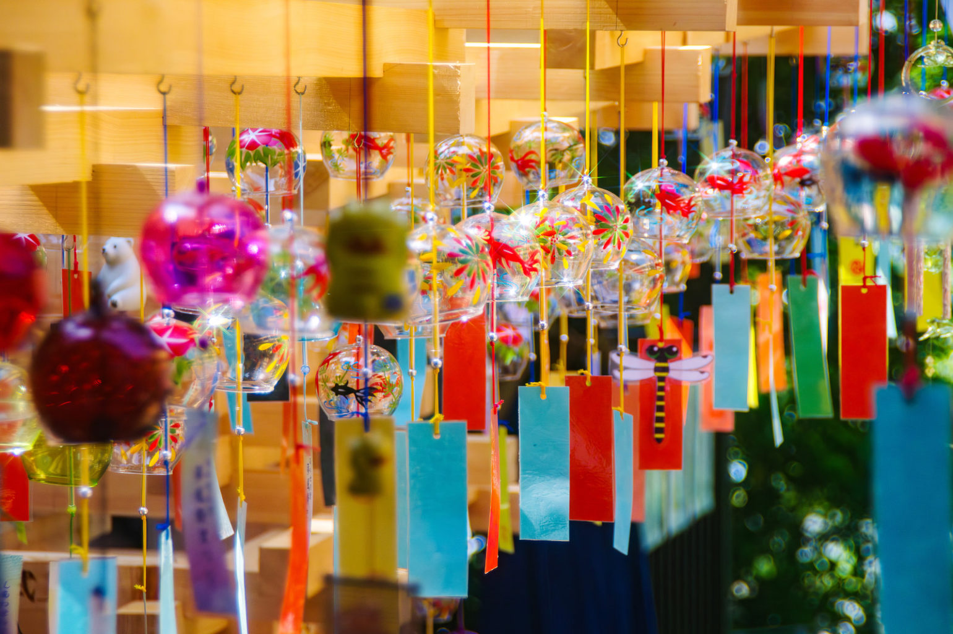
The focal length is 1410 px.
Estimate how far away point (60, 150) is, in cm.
115.7
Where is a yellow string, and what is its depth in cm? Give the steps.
Location: (620, 188)
Edge pixels: (620, 33), (620, 411)
Size in the image = 411 - 33 = 378 px
Actual size ≈ 37.4 cm
Distance = focal length · actual size / size in the image = 1410 · 37.4 / 378 = 139.5 cm
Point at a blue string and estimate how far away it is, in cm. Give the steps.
Location: (827, 81)
Edge pixels: (825, 125), (829, 26)
Size in the image = √((829 - 825)² + (125 - 26)²) = 99 px
Actual size ≈ 10.4 cm
Distance = focal length · actual size / size in the image = 1410 · 10.4 / 99 = 148.1 cm
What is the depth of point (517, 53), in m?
1.675
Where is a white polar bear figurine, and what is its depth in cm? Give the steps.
Location: (120, 275)
Edge pixels: (116, 238), (124, 310)
Size in the image = √((124 - 116)² + (310 - 238)²) = 72 px
Actual size ≈ 6.5 cm
Distance = focal length · actual size / size in the image = 1410 · 6.5 / 72 = 127.3 cm
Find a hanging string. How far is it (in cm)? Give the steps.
Location: (734, 83)
Edge pixels: (733, 137), (734, 31)
Size in the image = √((734 - 733)² + (137 - 31)²) = 106 px
Actual size ≈ 11.7 cm
Distance = focal length · actual size / size in the image = 1410 · 11.7 / 106 = 155.6 cm
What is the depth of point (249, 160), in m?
1.353
